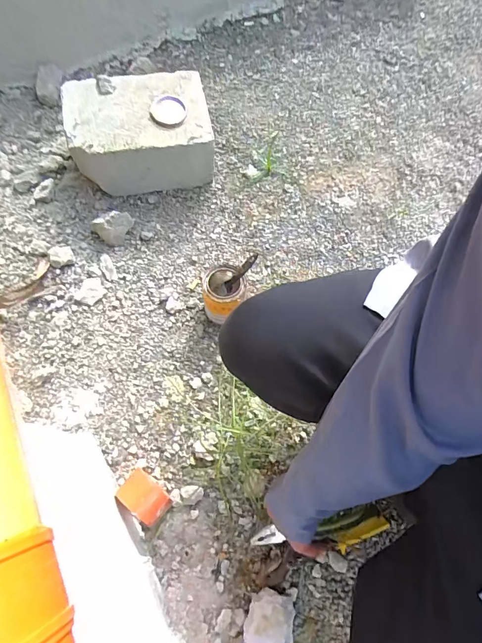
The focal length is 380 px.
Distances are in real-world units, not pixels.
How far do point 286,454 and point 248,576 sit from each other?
0.200 m

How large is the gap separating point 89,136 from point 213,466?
651 millimetres

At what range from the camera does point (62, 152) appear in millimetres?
846

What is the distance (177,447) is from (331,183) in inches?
26.60

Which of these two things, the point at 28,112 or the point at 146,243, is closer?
the point at 146,243

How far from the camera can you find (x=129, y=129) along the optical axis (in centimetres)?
72.2

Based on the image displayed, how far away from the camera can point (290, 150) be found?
2.933 feet

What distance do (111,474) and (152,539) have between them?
0.410 ft

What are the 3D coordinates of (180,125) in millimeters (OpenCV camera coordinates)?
(-120, -387, 741)

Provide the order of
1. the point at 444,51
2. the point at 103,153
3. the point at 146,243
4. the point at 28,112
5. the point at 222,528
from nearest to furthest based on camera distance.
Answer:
the point at 222,528
the point at 103,153
the point at 146,243
the point at 28,112
the point at 444,51

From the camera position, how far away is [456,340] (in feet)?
0.775

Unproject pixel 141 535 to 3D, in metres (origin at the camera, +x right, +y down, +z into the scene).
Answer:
(-0.162, 0.349, 0.614)

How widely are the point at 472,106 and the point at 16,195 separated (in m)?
1.176

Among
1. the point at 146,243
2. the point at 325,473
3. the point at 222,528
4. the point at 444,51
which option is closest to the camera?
the point at 325,473

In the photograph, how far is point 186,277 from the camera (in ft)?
2.592

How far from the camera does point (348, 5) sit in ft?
3.364

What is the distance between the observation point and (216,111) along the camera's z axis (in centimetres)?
91.1

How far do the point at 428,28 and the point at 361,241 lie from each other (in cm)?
76.8

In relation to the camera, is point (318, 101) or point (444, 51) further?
point (444, 51)

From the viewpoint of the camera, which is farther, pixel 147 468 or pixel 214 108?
pixel 214 108

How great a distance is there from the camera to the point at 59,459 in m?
0.622

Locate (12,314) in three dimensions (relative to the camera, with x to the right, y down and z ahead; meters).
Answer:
(-0.438, -0.013, 0.718)

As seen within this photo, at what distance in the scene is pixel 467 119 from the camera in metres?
1.001
